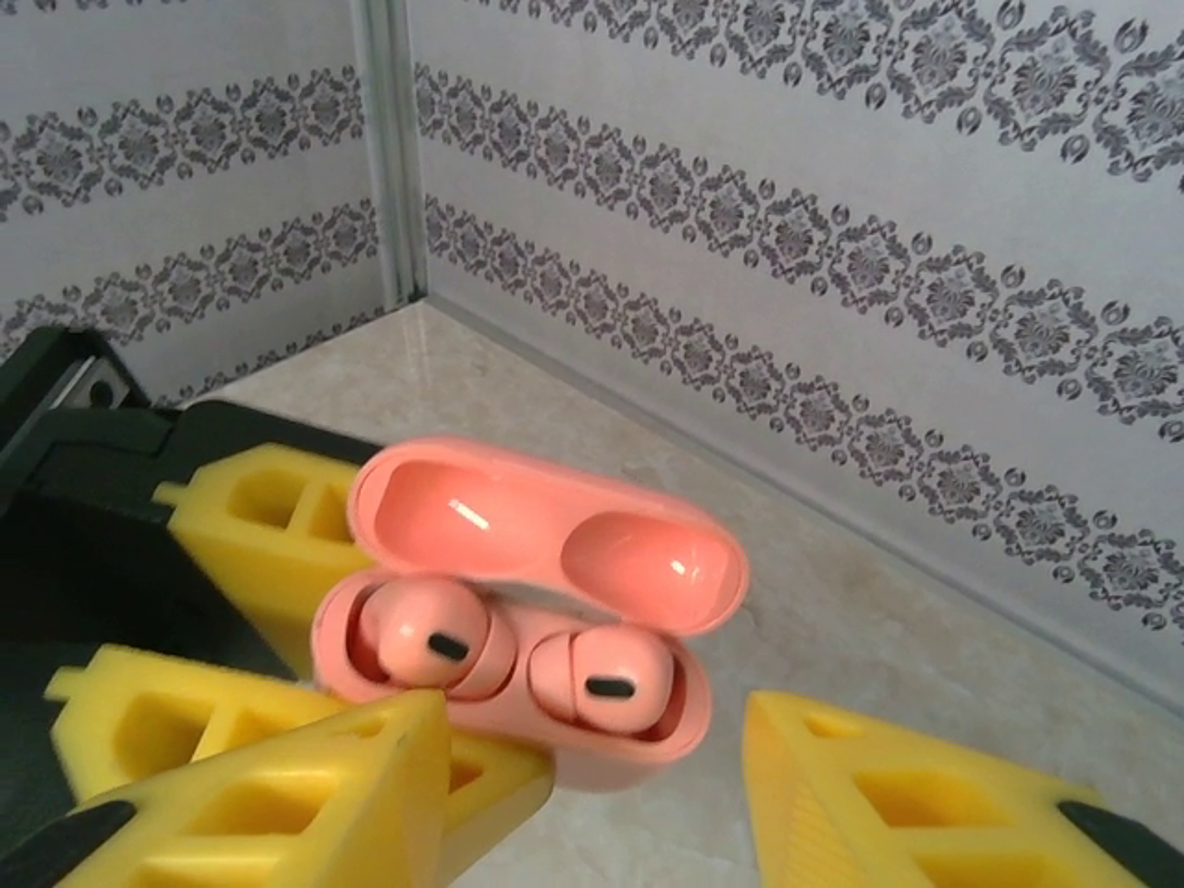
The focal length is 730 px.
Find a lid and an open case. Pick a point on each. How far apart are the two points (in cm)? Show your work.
Lid: pixel (546, 528), depth ≈ 10.6 cm
Open case: pixel (620, 742), depth ≈ 10.4 cm
Difference in the image plane ≈ 3.2 cm
Depth difference = 10.6 - 10.4 = 0.2 cm
Distance = sqrt(difference in the image plane^2 + depth difference^2) = sqrt(3.2^2 + 0.2^2) = 3.2 cm
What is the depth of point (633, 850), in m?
0.400
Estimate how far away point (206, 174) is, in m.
0.654
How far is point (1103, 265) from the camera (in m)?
0.420
